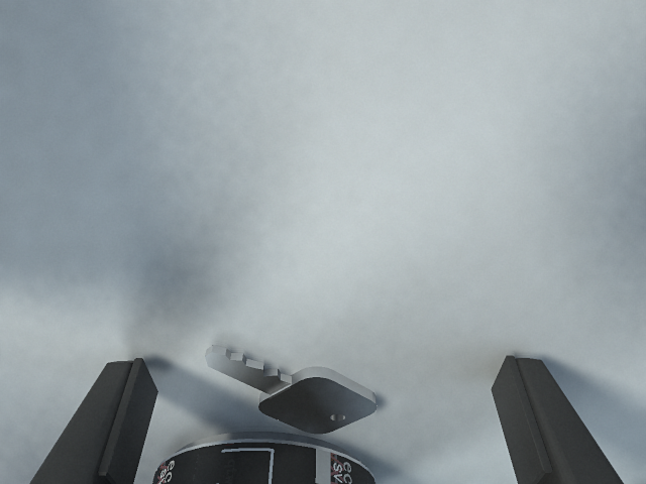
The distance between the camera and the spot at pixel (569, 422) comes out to 97mm.
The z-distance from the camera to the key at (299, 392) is 121mm.
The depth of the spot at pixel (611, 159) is 75mm.
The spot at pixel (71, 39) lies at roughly 63mm from the camera.
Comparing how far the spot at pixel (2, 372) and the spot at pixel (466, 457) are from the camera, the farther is the spot at pixel (466, 457).
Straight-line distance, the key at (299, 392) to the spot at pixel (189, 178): 66mm.
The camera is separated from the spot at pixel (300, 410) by 127mm.
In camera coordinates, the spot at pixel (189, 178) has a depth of 78mm.
